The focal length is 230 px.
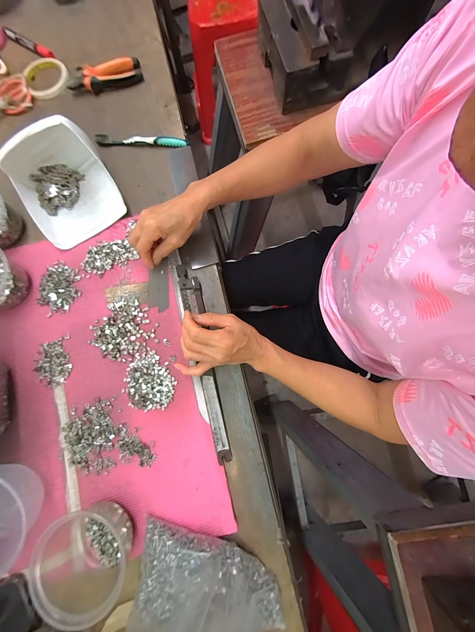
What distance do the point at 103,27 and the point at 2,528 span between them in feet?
3.131

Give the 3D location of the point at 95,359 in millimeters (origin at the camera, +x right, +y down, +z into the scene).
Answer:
(-231, 69, 389)

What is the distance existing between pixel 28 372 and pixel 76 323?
0.349 ft

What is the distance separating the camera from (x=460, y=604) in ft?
1.042

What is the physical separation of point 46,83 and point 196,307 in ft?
1.964

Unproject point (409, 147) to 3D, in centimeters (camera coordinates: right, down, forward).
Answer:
(17.7, -17.4, 22.8)

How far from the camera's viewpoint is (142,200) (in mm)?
428

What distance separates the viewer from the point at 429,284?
0.204 meters

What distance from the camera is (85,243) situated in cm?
42.1

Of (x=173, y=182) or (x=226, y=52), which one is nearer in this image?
(x=173, y=182)

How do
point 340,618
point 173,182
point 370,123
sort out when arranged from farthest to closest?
point 340,618
point 173,182
point 370,123

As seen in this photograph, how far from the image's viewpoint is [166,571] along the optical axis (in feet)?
1.009

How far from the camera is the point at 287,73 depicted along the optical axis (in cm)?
41.1

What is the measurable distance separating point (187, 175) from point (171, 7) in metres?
1.702

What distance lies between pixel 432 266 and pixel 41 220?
0.575m

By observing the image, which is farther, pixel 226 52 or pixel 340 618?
pixel 340 618

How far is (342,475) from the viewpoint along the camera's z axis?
0.535 meters

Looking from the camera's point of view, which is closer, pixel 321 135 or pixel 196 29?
pixel 321 135

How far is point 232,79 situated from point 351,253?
1.660 ft

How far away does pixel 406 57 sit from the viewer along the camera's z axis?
214 millimetres

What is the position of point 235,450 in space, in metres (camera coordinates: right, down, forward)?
(-0.003, 0.203, 0.363)

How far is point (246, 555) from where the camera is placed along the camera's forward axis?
0.331m

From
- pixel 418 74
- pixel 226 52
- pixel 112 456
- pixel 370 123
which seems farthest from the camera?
pixel 226 52
